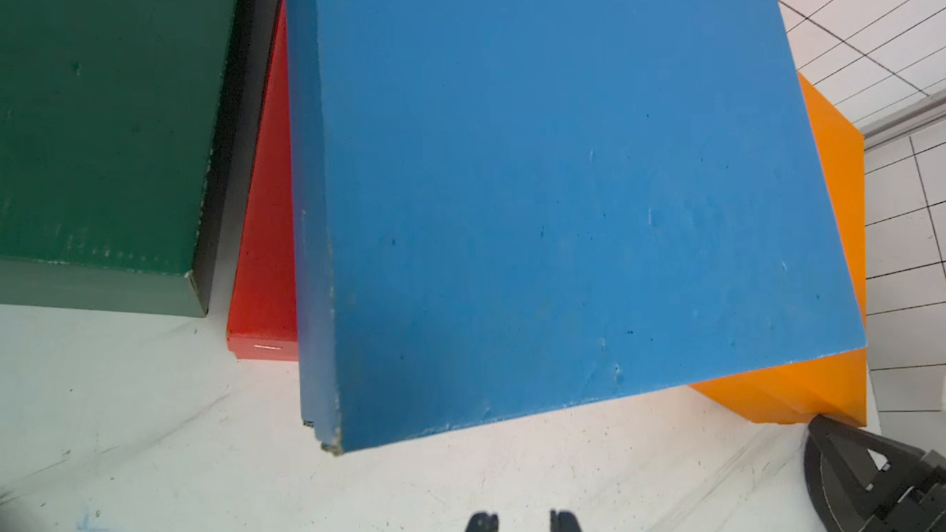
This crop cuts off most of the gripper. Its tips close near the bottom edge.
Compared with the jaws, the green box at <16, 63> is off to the left.
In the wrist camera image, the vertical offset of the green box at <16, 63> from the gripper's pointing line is 7.0 centimetres up.
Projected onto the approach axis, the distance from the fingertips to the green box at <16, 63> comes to 14.0 centimetres.
